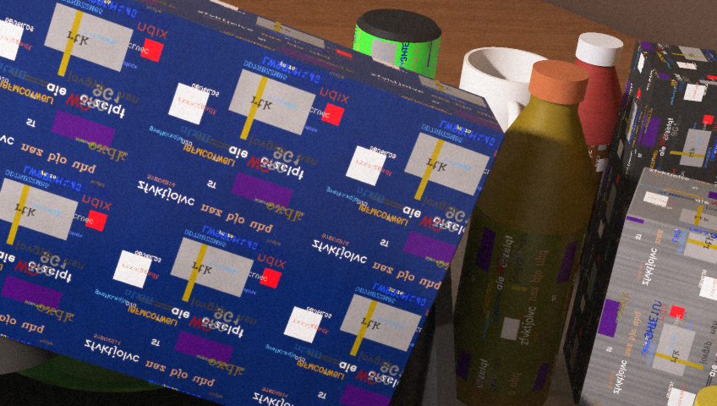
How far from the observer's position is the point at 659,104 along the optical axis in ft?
2.057

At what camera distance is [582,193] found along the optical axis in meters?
0.641

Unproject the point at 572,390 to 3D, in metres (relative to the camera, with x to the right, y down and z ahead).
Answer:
(0.129, 0.113, 0.725)

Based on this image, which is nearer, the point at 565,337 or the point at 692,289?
the point at 692,289

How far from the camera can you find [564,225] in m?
0.643

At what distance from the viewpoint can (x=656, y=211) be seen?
0.561 m

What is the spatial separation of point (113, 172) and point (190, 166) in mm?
33

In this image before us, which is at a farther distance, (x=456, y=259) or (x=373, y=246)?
(x=456, y=259)

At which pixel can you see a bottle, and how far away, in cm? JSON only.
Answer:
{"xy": [525, 247], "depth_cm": 64.7}

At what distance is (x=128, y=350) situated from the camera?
544 millimetres

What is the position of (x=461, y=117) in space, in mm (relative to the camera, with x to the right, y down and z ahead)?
(44, -37, 516)

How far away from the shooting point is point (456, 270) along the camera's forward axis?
0.841 m

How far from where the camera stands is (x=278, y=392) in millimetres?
553

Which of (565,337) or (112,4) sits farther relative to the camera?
(565,337)

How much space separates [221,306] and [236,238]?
34mm

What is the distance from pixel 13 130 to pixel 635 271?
28.9cm

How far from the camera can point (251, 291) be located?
0.536m

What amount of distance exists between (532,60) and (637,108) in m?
0.318
